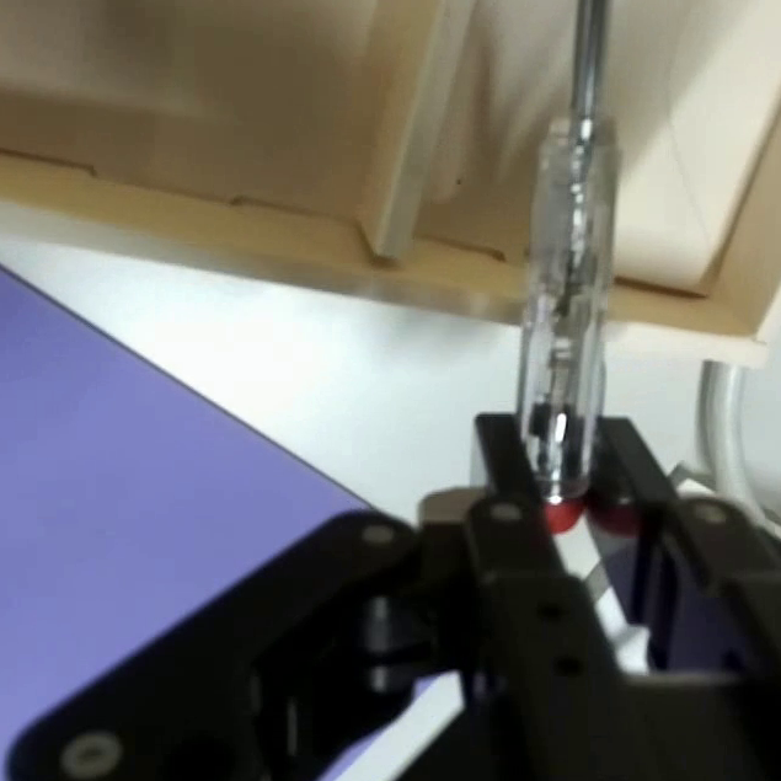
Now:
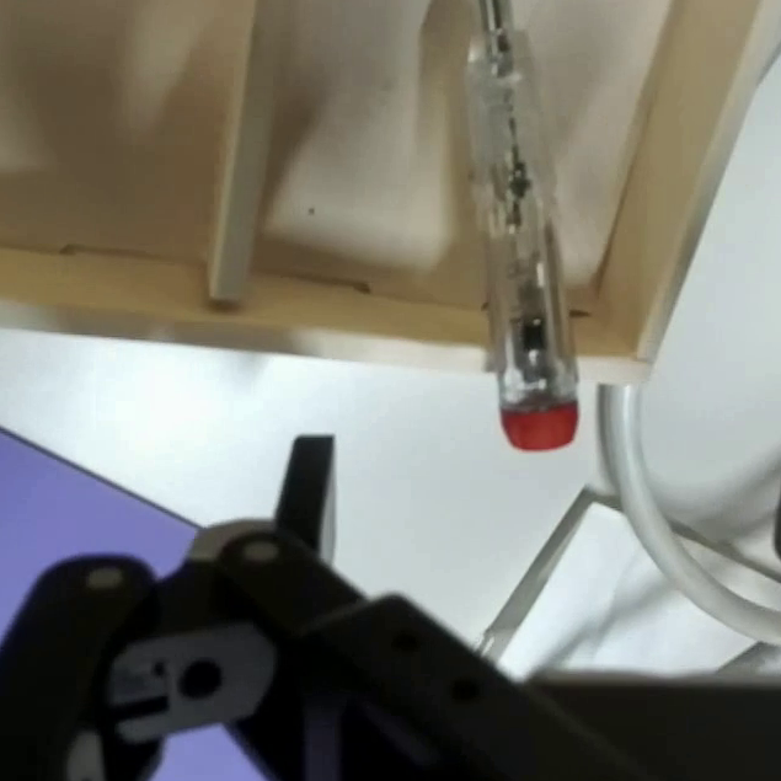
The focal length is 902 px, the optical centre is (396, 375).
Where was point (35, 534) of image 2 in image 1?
[173, 466]
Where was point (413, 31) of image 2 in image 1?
[571, 16]
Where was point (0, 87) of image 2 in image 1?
[195, 47]
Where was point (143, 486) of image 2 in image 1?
[274, 429]
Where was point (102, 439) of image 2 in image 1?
[244, 382]
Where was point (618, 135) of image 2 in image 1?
[750, 127]
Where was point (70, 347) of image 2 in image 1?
[226, 293]
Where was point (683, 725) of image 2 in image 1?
on the gripper
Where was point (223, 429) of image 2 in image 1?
[352, 381]
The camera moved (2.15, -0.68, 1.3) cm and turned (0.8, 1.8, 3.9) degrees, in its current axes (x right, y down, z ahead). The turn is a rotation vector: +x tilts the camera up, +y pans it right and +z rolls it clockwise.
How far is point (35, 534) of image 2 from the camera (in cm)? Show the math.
Same point in image 1: (173, 466)
Lens distortion: small
Corrected for the turn = (173, 466) rotated by (-0.8, -1.8, -3.9) degrees = (150, 496)
Disparity in x = 150 - 35 = 115 px
Pixels from centre = 150 - 396 = -246 px
Depth = (focal length * move right - pixels from centre * move ahead) / disparity = (902 * 2.15 - (-246) * 1.3) / 115 = (1939.3 - (-319.8)) / 115 = 2259.1 / 115 = 19.6 cm
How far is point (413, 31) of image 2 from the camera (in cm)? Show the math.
Same point in image 1: (571, 16)
Lens distortion: small
Corrected for the turn = (571, 16) rotated by (-0.8, -1.8, -3.9) degrees = (517, 22)
Disparity in x = 517 - 413 = 104 px
Pixels from centre = 517 - 396 = 121 px
Depth = (focal length * move right - pixels from centre * move ahead) / disparity = (902 * 2.15 - 121 * 1.3) / 104 = (1939.3 - 157.3) / 104 = 1782 / 104 = 17.1 cm
